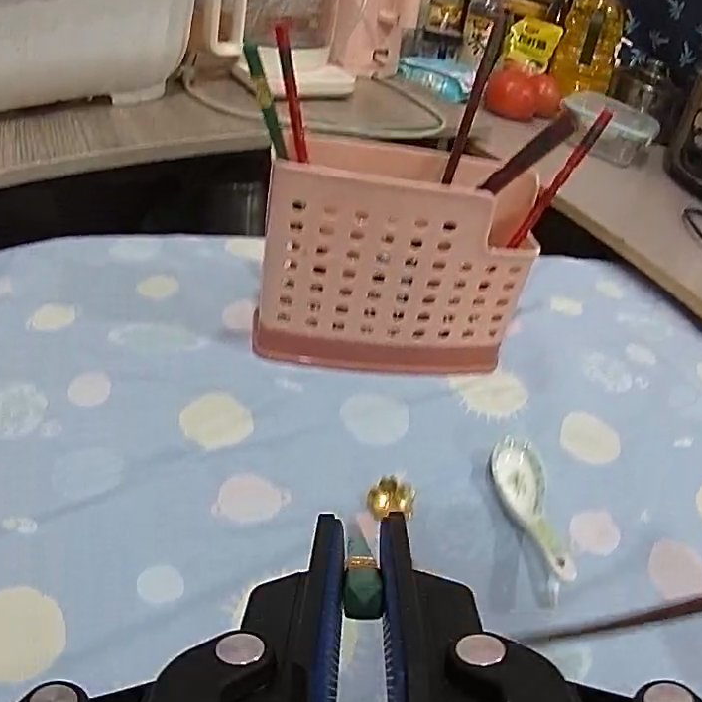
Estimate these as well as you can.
How far away does the blue planet-print cloth at pixel (91, 487) sit from the point where this was shot? No need to be exact. Answer: 32cm
Before I do anything, I need to know how wide the pink utensil basket at pixel (384, 272) is. No need to be exact. Answer: 18cm
In three-dimensional space, how far apart are the blue planet-print cloth at pixel (91, 487) and the red chopstick at pixel (543, 200)? No need to be exact. Answer: 35cm
